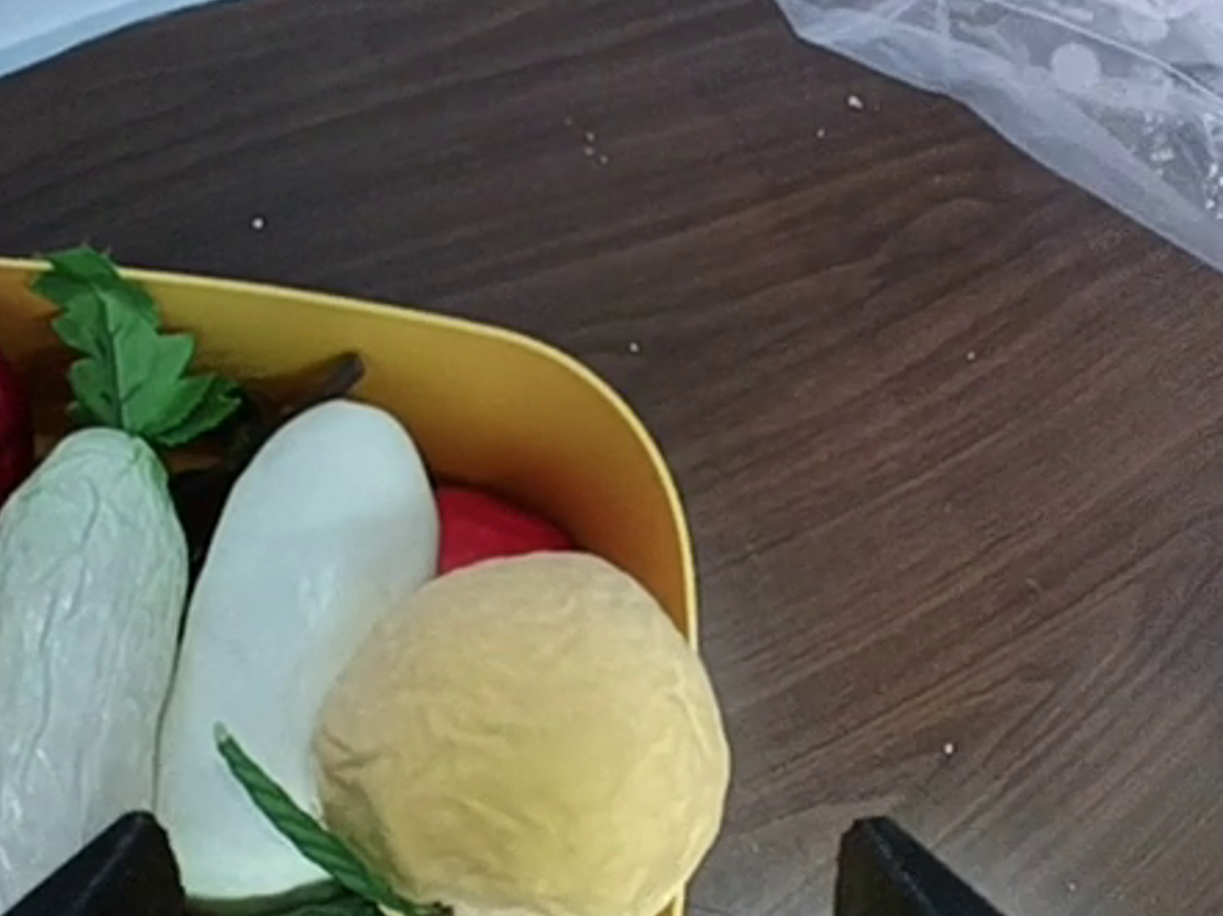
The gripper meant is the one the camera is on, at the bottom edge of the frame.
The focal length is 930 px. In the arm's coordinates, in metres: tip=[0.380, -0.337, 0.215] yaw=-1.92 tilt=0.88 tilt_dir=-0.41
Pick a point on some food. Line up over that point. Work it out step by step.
Food: pixel (524, 765)
Where the gripper would land: (486, 859)
Offset right in the picture ≈ 0.004 m
Offset up in the picture ≈ 0.014 m
Picture right, in the arm's axes = (cos(yaw), sin(yaw)) = (cos(-1.92), sin(-1.92)) = (-0.342, -0.940)
Picture up, in the arm's axes = (-sin(yaw), cos(yaw)) = (0.940, -0.342)
Move = offset right × picture right + offset up × picture up = 0.004 × (-0.342, -0.940) + 0.014 × (0.940, -0.342) = (0.012, -0.009) m
Target = tip + move = (0.380, -0.337) + (0.012, -0.009) = (0.392, -0.346) m
Distance to move = √(0.012² + (-0.009)²) = 0.015 m
Lined up to begin with (within 0.02 m)? 0.015 < 0.02, so yes
